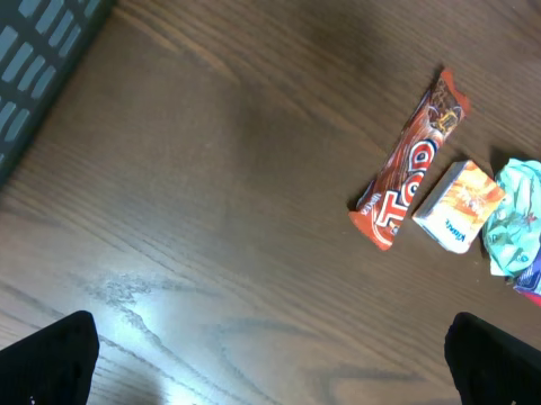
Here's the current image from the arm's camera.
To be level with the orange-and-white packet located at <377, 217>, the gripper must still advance 22cm.
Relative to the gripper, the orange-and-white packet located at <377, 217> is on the right.
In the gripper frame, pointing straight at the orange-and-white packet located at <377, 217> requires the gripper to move down.
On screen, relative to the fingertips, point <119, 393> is lower.
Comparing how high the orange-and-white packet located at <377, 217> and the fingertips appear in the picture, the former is higher.
